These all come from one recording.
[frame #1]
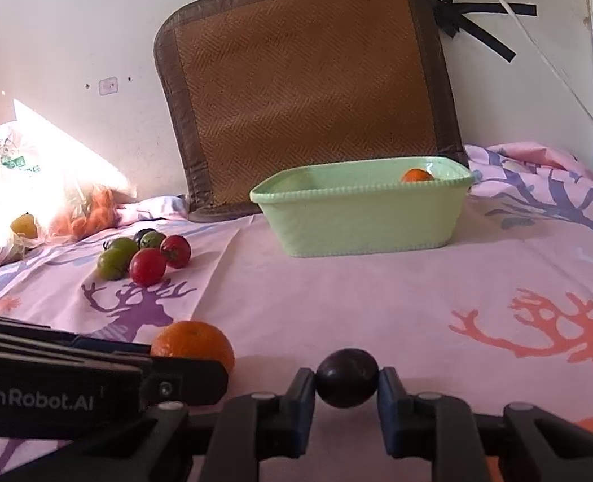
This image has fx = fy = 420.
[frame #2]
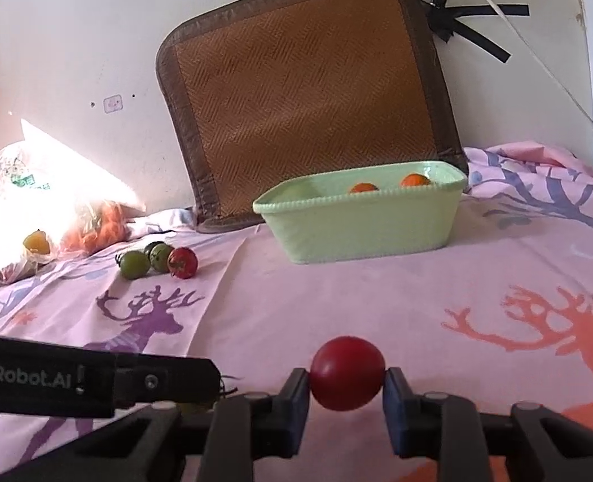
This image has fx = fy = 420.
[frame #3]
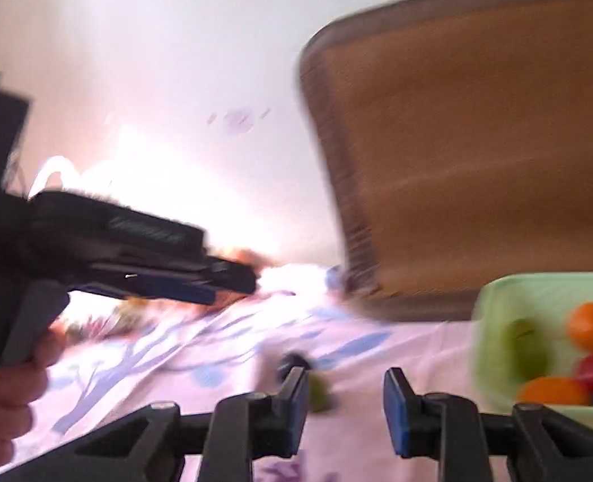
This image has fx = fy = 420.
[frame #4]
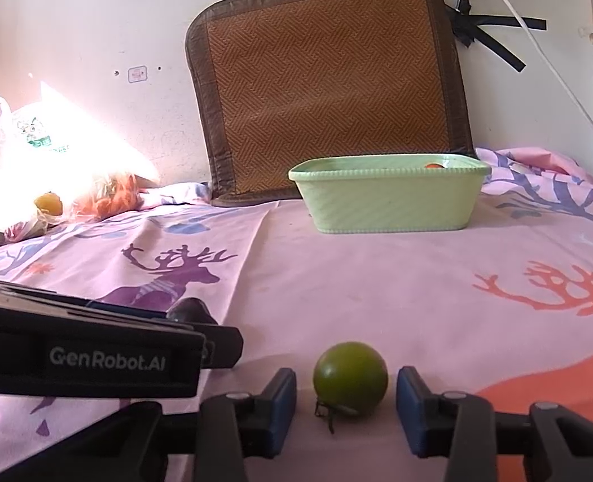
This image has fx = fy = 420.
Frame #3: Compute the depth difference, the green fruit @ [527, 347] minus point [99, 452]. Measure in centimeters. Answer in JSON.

{"answer_cm": 18.2}

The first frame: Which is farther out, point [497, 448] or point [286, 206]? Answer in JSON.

{"answer": "point [286, 206]"}

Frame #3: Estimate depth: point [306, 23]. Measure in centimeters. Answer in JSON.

{"answer_cm": 43.5}

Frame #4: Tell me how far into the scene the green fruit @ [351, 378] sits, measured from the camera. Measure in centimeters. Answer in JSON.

{"answer_cm": 13.3}

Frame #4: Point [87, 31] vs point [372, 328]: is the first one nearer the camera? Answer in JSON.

{"answer": false}

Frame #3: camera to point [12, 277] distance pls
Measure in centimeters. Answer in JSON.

{"answer_cm": 15.5}

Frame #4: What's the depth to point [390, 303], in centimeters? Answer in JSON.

{"answer_cm": 22.5}

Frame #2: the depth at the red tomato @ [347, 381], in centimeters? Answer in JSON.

{"answer_cm": 13.1}

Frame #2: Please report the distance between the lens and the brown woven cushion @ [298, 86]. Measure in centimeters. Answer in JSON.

{"answer_cm": 55.9}

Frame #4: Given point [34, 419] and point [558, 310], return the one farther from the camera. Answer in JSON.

{"answer": "point [558, 310]"}

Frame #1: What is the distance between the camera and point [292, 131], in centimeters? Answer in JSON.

{"answer_cm": 56.3}

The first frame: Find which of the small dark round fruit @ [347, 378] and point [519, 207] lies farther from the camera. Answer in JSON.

{"answer": "point [519, 207]"}

